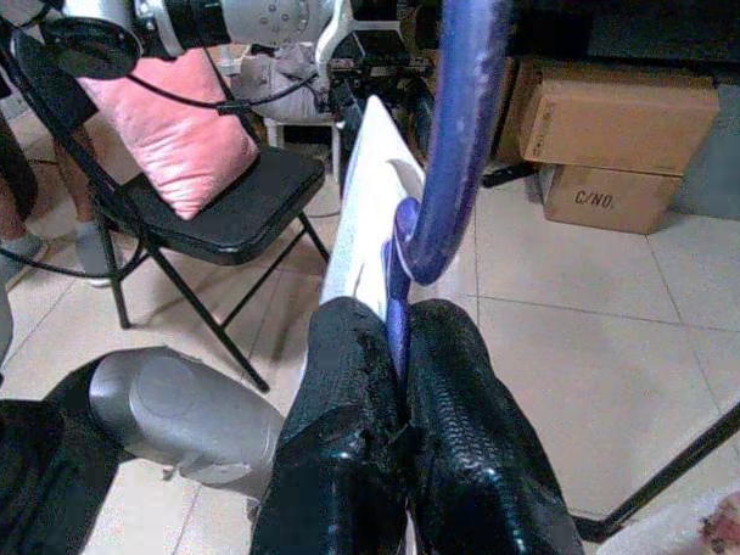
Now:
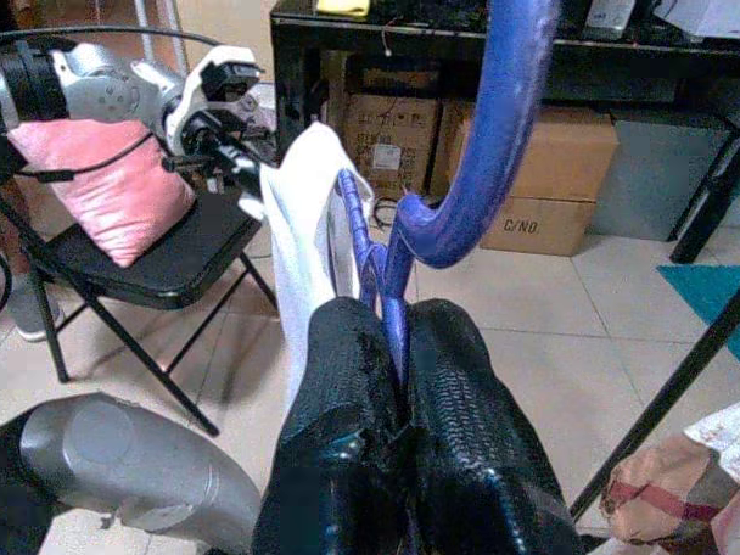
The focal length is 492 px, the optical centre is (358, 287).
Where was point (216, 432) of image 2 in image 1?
[266, 388]
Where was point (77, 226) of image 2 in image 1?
[143, 177]
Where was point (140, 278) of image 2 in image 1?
[201, 231]
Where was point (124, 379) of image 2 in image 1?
[182, 329]
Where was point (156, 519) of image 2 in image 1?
[215, 474]
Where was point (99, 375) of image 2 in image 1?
[157, 323]
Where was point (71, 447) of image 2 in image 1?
[137, 399]
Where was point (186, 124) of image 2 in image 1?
moved
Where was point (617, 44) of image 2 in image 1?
out of view
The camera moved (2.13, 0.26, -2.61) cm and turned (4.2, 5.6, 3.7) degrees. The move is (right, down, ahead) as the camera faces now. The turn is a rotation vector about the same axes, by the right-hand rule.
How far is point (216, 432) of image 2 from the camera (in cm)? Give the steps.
Match in image 1: (266, 388)
Lens distortion: small
Without the rotation = (266, 388) rotated by (-4.2, -5.6, -3.7) degrees = (221, 437)
Shift in x = 221 - 216 = 5 px, too small to triangulate
Depth by eye ~ 103.4 cm
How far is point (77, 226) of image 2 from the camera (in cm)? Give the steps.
Match in image 1: (143, 177)
Lens distortion: small
Without the rotation = (143, 177) rotated by (-4.2, -5.6, -3.7) degrees = (80, 226)
Shift in x = 80 - 77 = 3 px, too small to triangulate
Depth by eye ~ 99.3 cm
